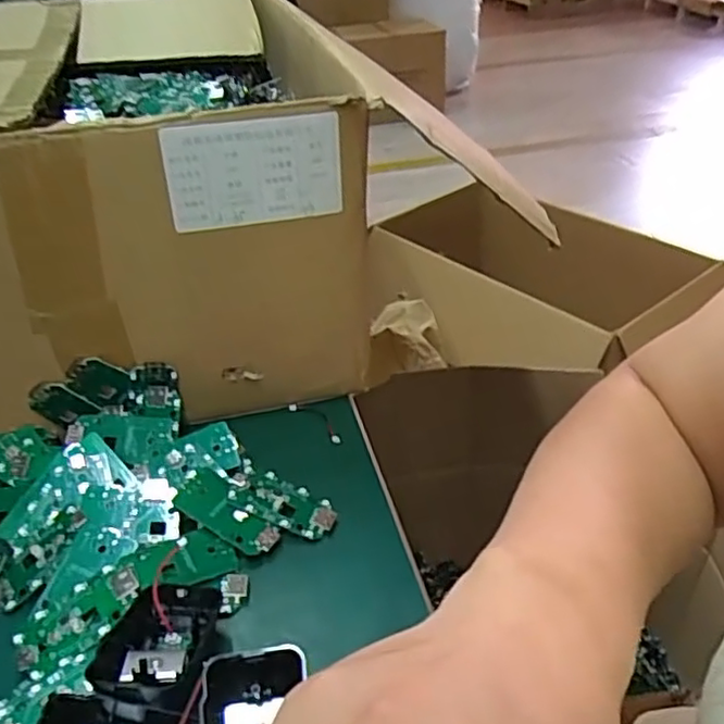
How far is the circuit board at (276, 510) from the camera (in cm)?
41.7
